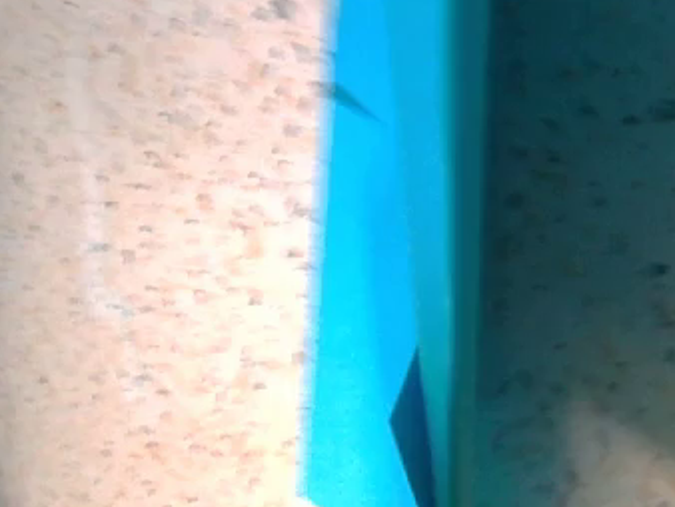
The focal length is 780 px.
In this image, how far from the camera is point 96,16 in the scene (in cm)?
19.9

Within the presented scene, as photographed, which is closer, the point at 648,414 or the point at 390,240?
the point at 648,414

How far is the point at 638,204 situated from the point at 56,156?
0.611 feet

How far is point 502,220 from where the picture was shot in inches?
4.46

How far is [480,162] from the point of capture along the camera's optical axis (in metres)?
0.111

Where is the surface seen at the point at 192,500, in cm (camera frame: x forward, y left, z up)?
(22.2, 4.0, -6.9)

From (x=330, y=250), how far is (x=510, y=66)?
0.054 meters

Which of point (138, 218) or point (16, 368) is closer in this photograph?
point (138, 218)

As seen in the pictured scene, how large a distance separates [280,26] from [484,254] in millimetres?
58

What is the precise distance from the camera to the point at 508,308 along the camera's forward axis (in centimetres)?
11.6

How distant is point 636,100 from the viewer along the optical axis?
93mm

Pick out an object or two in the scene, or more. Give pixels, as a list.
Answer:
- sheet (402, 192)

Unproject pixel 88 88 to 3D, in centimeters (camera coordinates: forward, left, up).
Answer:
(21.2, 6.3, 4.2)

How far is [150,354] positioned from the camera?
0.220 meters

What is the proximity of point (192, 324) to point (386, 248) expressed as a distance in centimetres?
7.7

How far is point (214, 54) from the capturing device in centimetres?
16.3

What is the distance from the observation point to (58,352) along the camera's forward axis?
277mm

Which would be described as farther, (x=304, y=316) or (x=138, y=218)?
(x=138, y=218)
